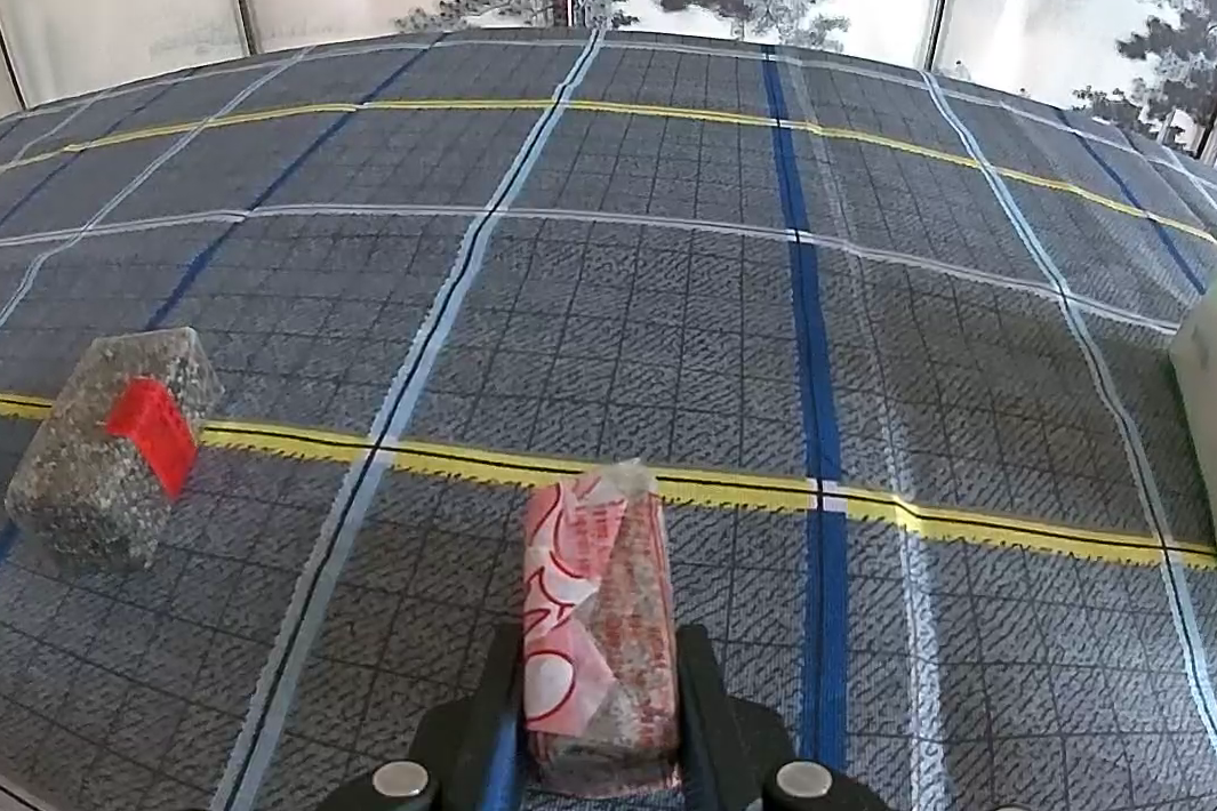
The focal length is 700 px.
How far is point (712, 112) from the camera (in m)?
0.296
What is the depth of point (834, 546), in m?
0.144
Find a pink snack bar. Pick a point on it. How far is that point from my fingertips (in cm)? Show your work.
Where the fingertips would meet: at (601, 653), depth ≈ 12.9 cm
Pink snack bar: at (600, 693), depth ≈ 9.6 cm
Ahead = object depth − fingertip depth = 9.6 − 12.9 = -3.3 cm
Right of the fingertips ≈ 0.0 cm
Down from the fingertips ≈ -0.3 cm
Total distance = √(ahead² + right² + down²) = √((-3.3)² + 0.0² + (-0.3)²) = 3.3 cm
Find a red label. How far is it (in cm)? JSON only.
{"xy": [143, 415], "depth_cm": 14.0}
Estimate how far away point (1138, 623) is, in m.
0.128
